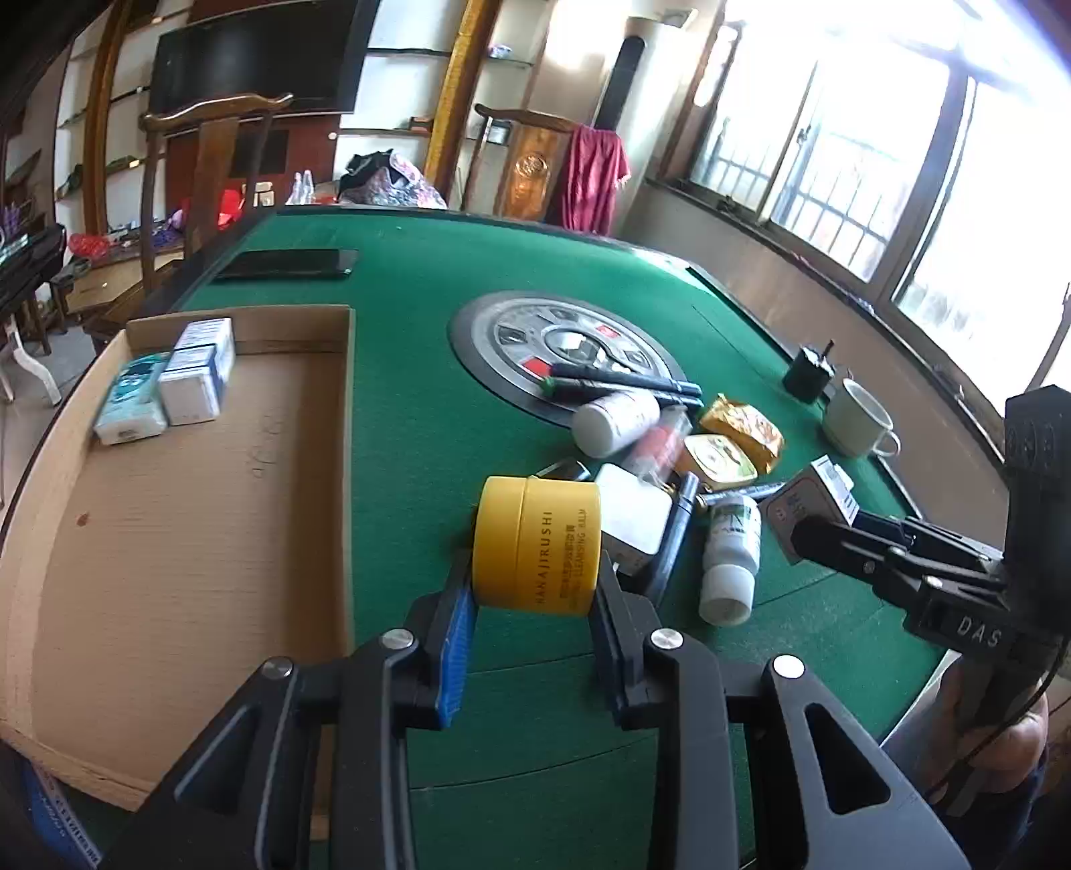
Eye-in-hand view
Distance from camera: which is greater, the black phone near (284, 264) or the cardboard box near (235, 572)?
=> the black phone
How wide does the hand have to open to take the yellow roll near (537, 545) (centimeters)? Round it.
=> 3 cm
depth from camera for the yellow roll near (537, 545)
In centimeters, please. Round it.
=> 10 cm
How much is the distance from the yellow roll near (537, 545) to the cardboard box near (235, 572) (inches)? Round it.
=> 6 in
